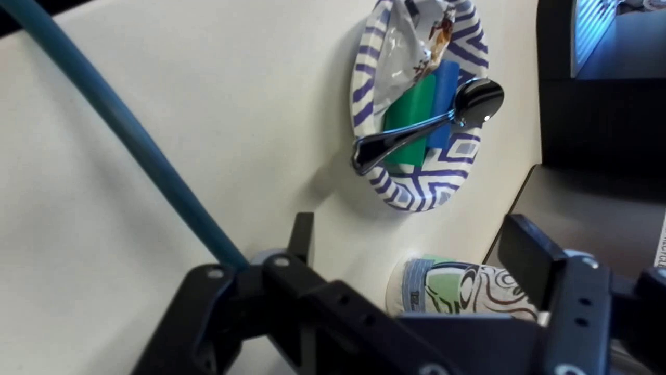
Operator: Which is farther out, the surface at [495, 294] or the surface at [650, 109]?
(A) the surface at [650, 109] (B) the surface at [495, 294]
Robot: A
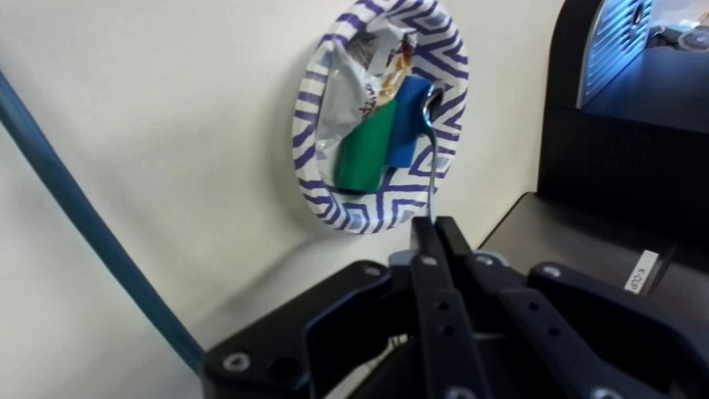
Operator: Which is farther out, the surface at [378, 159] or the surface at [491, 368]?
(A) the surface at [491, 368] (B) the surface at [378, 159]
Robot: B
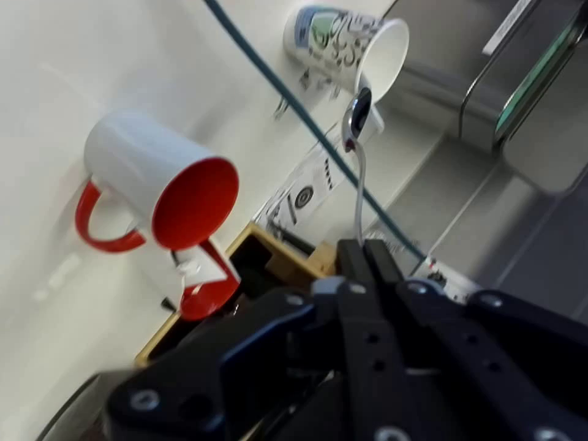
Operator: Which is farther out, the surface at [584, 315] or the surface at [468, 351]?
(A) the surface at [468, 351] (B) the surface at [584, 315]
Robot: B
